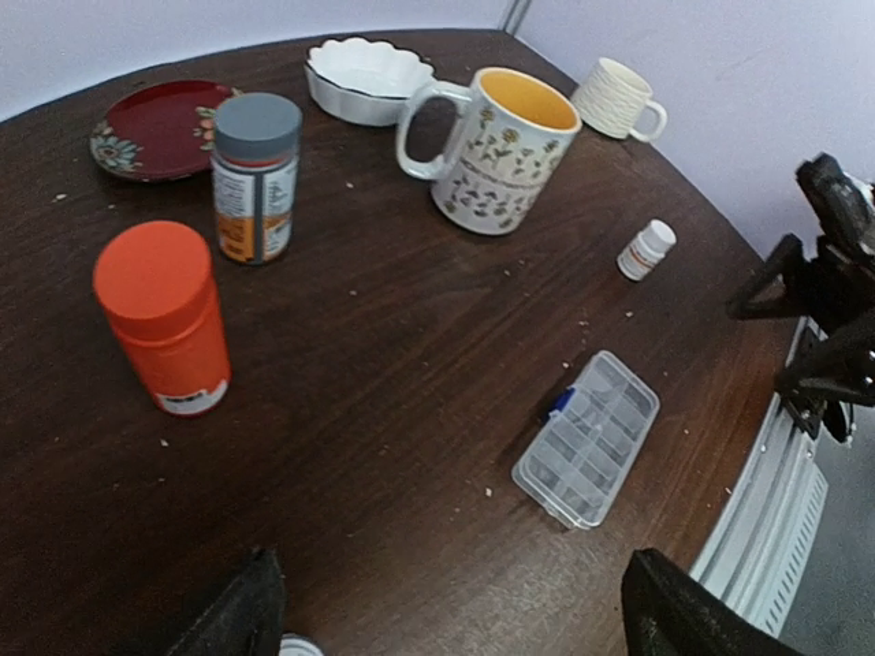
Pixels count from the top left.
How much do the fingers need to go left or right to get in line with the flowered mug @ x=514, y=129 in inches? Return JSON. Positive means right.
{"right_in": 1.6}
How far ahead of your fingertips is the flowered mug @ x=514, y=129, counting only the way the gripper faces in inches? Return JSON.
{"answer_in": 10.4}
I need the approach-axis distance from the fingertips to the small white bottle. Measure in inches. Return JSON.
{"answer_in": 13.3}
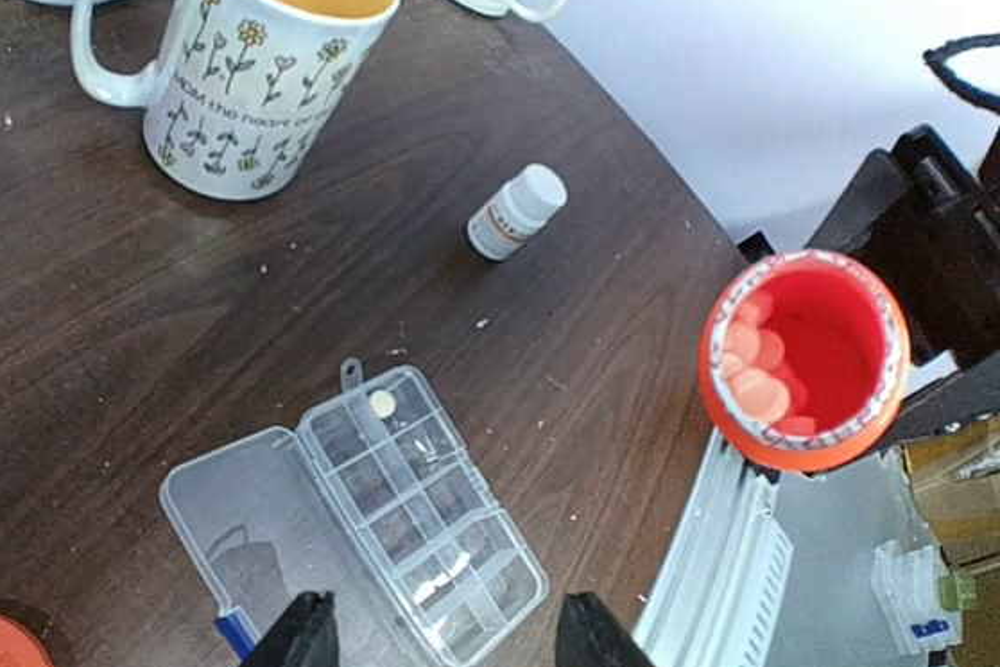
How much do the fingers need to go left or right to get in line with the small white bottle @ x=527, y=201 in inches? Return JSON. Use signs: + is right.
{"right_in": 1.7}
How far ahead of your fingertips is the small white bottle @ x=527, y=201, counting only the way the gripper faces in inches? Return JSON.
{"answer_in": 10.2}
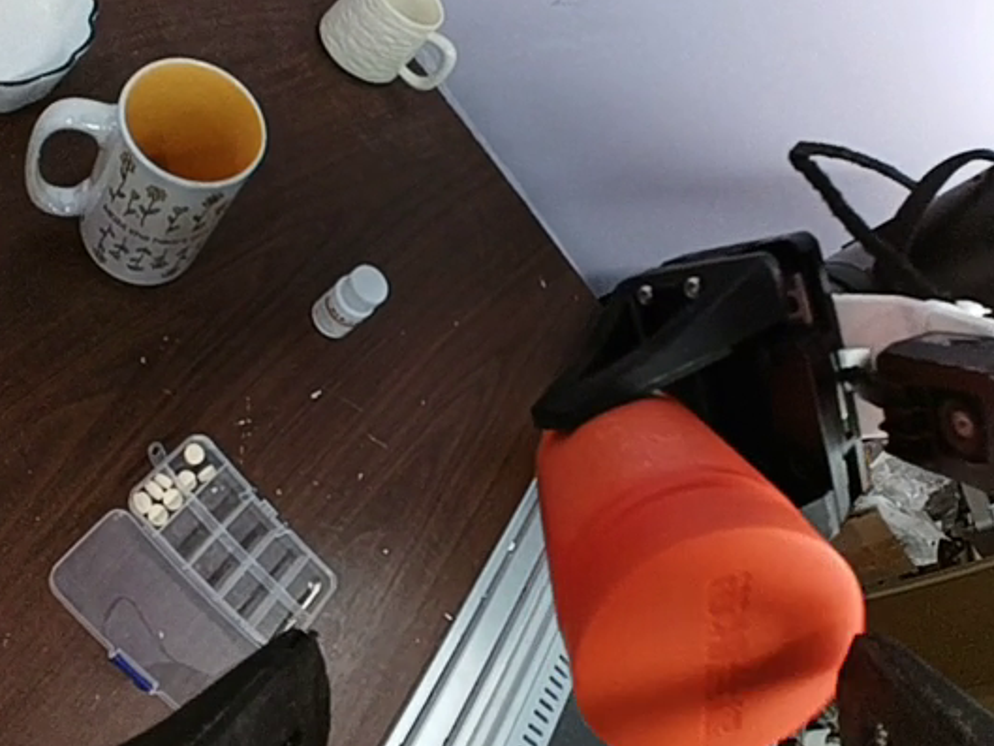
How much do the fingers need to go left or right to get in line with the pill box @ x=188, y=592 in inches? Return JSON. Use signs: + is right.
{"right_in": -8.8}
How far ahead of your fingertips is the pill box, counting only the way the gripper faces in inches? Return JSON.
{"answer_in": 5.7}
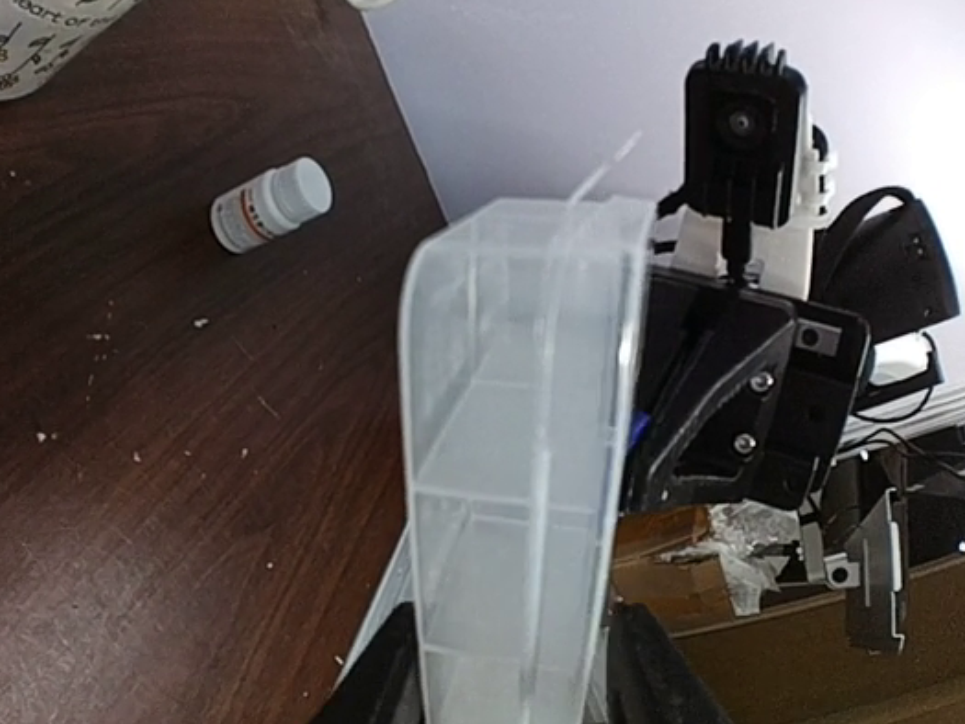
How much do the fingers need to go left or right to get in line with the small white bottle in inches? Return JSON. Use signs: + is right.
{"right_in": -4.4}
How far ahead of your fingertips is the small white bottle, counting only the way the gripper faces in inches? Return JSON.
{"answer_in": 8.2}
